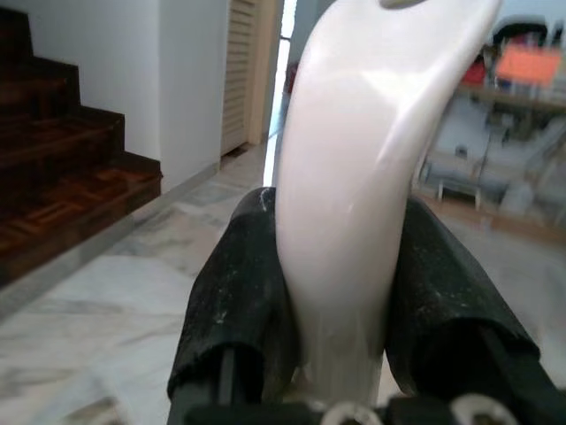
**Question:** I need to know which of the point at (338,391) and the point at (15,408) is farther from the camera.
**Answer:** The point at (15,408)

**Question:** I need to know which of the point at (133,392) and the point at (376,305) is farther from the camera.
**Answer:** The point at (133,392)

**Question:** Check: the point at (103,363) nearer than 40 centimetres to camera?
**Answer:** No

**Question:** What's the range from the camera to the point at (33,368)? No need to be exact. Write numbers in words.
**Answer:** Eighty-nine centimetres

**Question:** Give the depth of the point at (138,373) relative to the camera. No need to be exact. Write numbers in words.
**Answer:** Ninety-one centimetres

